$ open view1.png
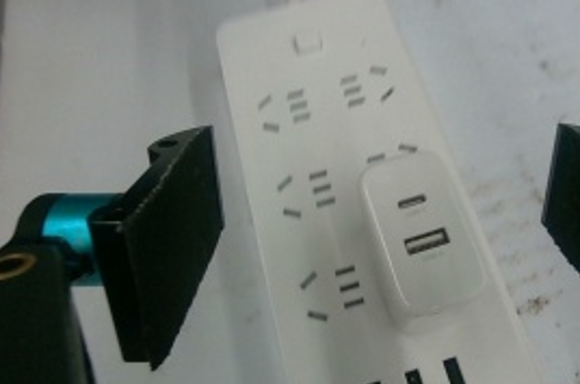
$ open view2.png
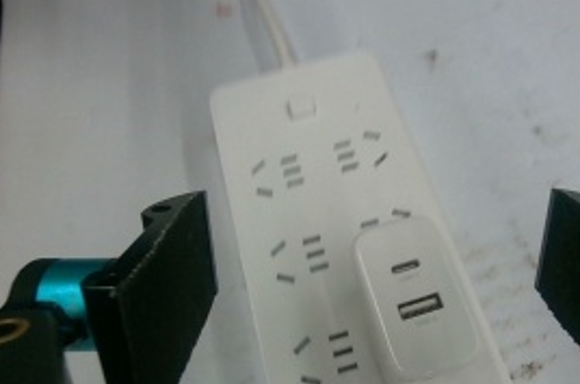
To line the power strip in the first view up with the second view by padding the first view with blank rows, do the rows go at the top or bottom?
Top
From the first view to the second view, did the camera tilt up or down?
Up
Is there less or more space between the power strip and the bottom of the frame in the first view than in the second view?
More
